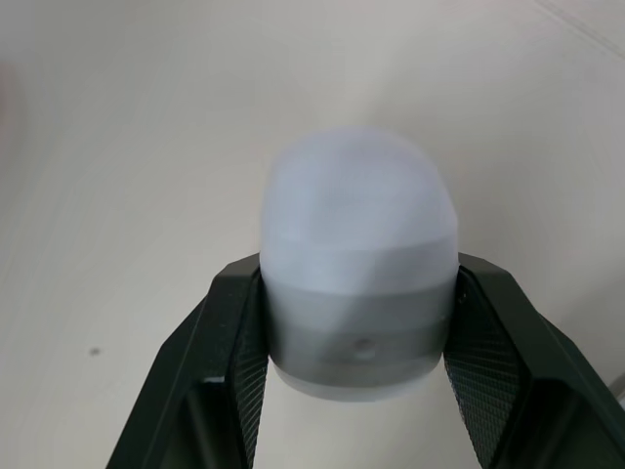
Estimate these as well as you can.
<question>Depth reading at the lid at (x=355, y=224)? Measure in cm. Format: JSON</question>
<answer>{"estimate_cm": 7.0}</answer>
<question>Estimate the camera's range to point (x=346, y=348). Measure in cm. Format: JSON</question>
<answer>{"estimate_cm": 7.1}</answer>
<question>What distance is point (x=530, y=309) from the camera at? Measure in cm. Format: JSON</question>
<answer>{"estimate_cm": 6.5}</answer>
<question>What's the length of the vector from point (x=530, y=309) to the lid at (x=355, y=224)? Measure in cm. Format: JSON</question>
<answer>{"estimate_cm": 3.4}</answer>
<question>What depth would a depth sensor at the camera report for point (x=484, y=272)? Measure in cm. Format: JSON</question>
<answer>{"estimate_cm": 7.3}</answer>
